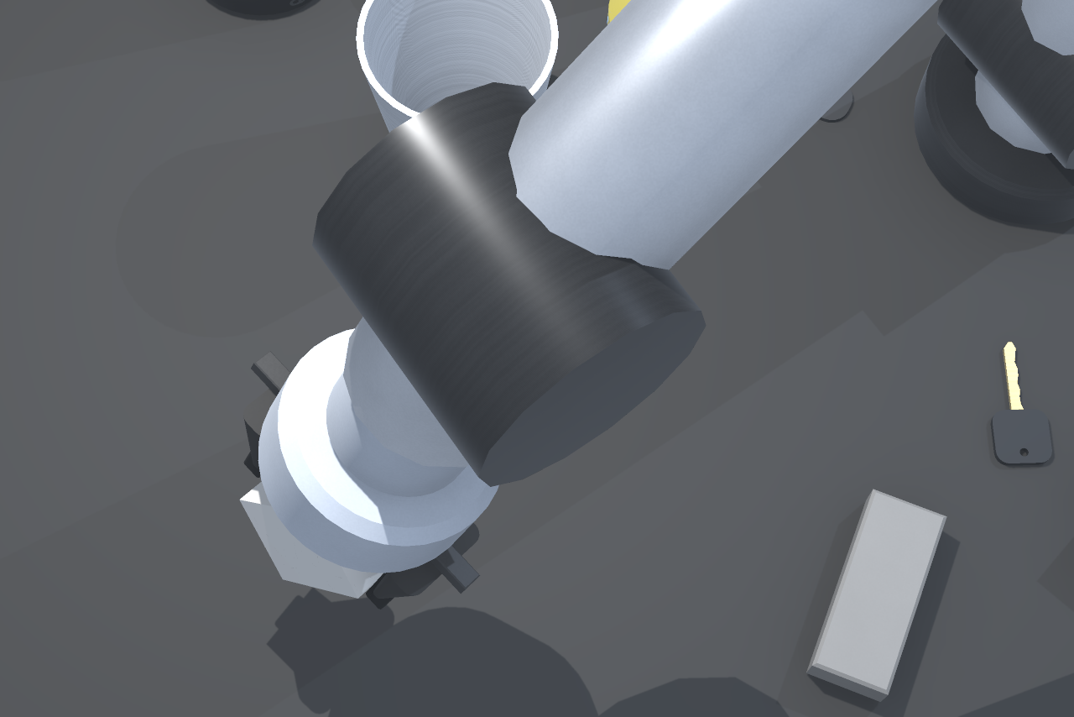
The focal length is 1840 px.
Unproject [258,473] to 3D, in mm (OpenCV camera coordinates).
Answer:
(-110, 46, 728)

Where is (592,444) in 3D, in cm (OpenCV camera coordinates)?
(2.6, 4.0, 84.5)

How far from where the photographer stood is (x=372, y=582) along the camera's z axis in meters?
0.722

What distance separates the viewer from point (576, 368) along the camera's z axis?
1.649 feet

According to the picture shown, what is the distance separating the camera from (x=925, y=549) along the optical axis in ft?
2.649

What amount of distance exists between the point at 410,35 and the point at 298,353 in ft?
0.512

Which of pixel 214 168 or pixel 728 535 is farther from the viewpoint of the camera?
pixel 214 168

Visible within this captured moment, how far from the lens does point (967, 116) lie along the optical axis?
86.5 centimetres

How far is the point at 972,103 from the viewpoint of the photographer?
86.7 centimetres

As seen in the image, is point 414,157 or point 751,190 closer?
point 414,157

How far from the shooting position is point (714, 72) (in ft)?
1.645

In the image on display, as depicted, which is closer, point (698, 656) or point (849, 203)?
point (698, 656)

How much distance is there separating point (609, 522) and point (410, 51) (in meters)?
0.236

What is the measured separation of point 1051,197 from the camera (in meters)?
0.854

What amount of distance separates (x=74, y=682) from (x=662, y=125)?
434 millimetres

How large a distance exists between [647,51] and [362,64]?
11.81 inches

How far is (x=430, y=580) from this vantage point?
677 millimetres
